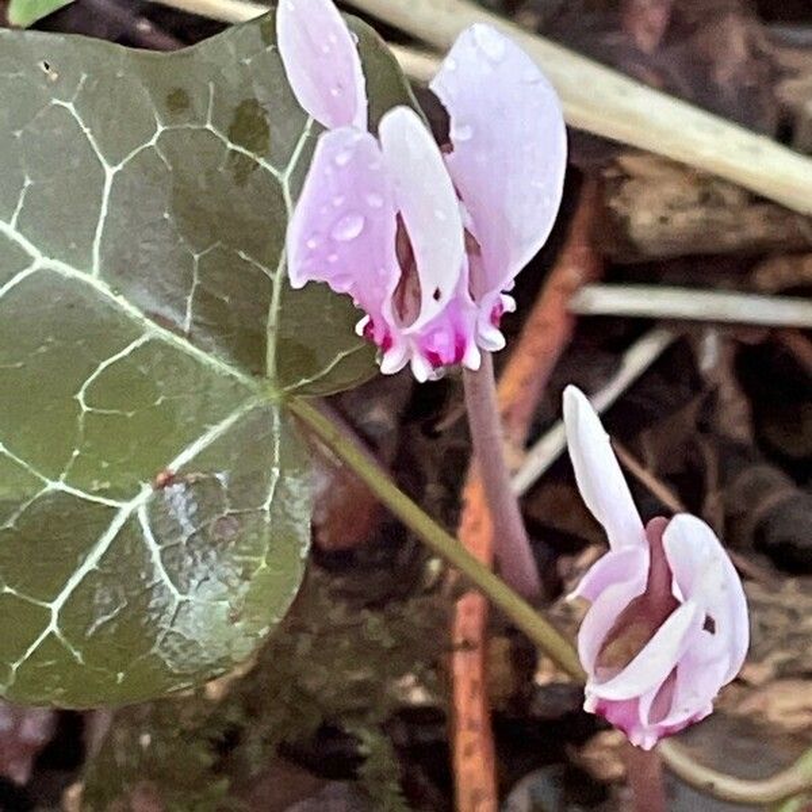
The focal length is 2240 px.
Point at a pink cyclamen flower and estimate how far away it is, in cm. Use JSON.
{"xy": [651, 601], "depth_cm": 15.0}
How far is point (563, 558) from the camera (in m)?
0.201
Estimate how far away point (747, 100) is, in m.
0.207
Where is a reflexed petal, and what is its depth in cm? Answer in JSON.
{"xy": [504, 152], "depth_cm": 14.5}
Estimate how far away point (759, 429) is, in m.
0.215
